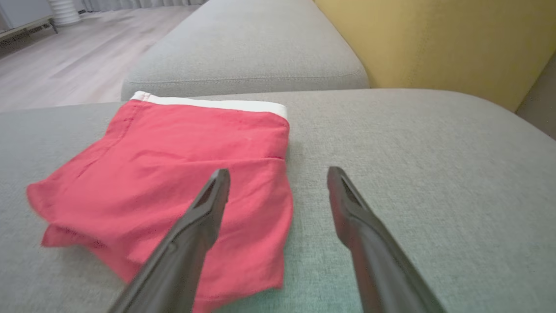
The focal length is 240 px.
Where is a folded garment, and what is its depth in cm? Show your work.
Pixel: (175, 175)
Endpoints: (27, 190), (292, 212)
Size in pixels = sqrt((292 - 27)^2 + (212 - 190)^2) = 266 px
Actual size: about 17.4 cm
Distance = focal length * actual size / size in pixels = 240 * 17.4 / 266 = 15.7 cm
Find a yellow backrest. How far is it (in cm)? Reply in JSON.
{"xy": [426, 23], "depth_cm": 42.5}
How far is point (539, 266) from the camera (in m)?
0.15
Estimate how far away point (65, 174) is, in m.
0.17
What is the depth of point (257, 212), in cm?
15.4
